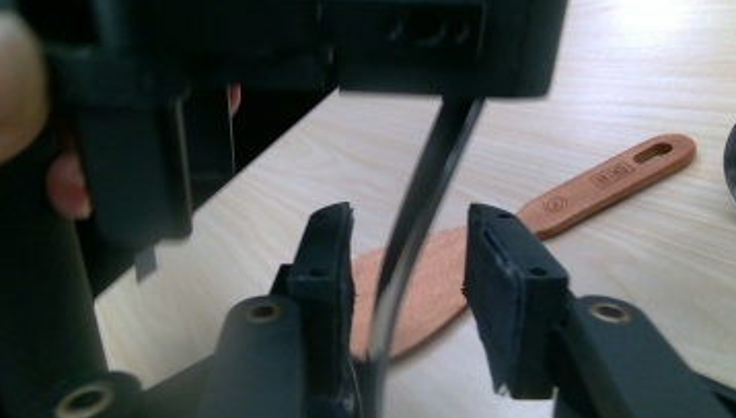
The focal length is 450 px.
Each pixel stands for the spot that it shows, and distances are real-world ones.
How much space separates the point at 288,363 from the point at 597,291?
0.572ft

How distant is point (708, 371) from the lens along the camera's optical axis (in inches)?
6.35

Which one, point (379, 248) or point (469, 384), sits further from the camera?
point (379, 248)

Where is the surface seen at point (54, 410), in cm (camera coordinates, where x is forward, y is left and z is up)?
(6.8, 4.8, -3.1)

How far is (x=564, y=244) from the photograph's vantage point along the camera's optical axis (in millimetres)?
227

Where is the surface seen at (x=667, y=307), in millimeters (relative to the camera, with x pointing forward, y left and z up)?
(183, -124, -41)

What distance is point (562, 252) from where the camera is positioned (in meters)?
0.223

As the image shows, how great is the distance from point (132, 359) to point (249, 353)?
295mm

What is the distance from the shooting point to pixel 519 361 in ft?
0.317

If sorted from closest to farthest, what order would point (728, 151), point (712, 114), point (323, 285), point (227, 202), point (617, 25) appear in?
1. point (323, 285)
2. point (728, 151)
3. point (712, 114)
4. point (617, 25)
5. point (227, 202)

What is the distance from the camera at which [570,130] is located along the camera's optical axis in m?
0.282

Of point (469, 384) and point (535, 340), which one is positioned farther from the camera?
point (469, 384)

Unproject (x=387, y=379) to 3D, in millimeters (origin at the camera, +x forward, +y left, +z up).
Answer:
(216, -10, -83)

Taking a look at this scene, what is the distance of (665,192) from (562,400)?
17.7cm

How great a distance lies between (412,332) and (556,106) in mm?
190

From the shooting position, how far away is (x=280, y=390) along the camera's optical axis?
0.067 m

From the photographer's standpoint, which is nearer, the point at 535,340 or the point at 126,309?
the point at 535,340

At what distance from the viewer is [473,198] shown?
0.916ft

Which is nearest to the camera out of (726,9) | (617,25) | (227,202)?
(726,9)

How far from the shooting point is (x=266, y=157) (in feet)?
1.496

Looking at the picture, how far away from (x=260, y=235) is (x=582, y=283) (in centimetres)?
23.9

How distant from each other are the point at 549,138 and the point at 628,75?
72mm

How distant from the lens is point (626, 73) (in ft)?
0.976
